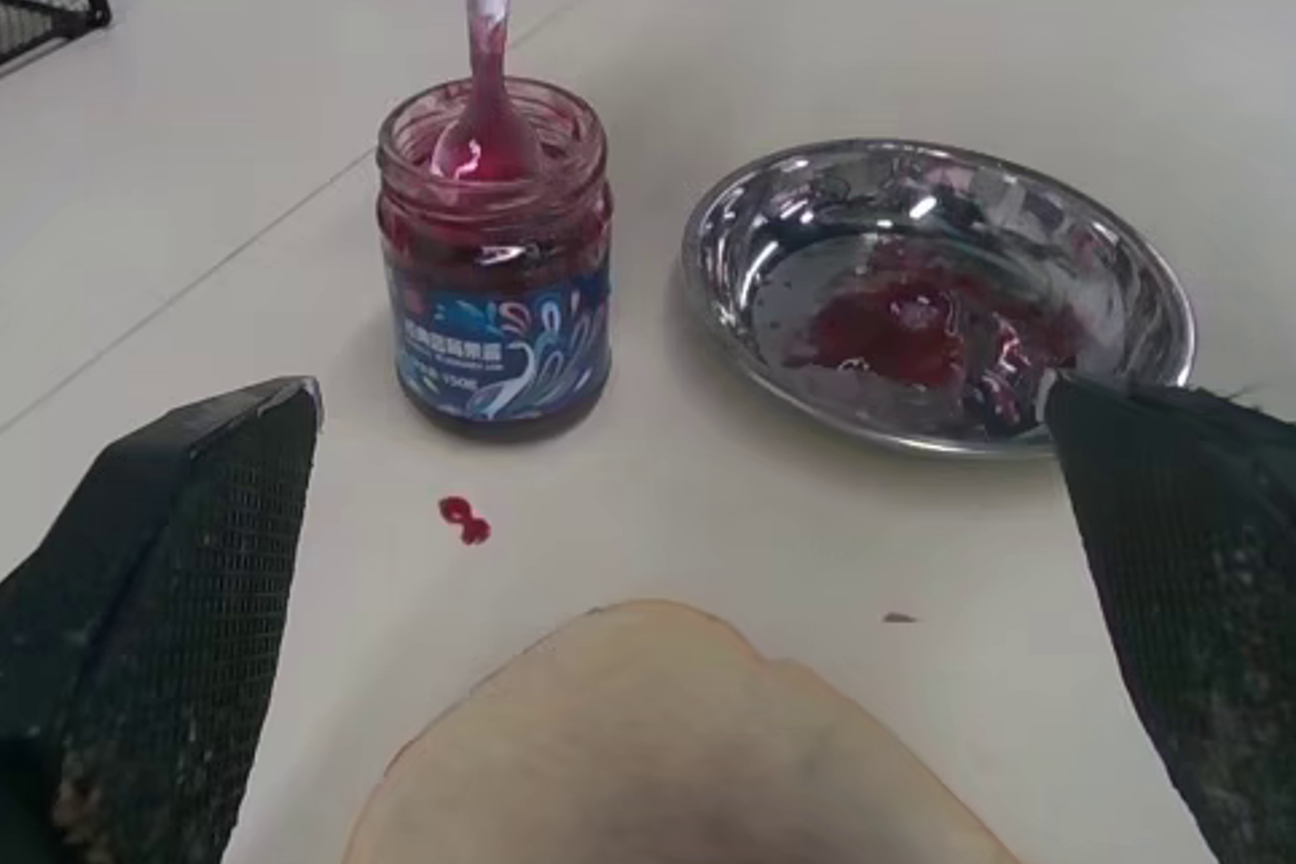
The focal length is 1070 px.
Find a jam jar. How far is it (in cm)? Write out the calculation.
Pixel: (495, 264)
Opposite edges: (385, 257), (607, 257)
Size in the image = 607 - 385 = 222 px
Actual size ~ 5.1 cm
Depth = focal length * actual size / size in the image = 1070 * 5.1 / 222 = 24.6 cm
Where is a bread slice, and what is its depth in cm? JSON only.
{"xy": [648, 787], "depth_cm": 19.4}
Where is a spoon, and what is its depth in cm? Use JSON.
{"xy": [487, 143], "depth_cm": 24.2}
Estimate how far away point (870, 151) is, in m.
0.344
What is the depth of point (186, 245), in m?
0.338
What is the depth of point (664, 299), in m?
0.322
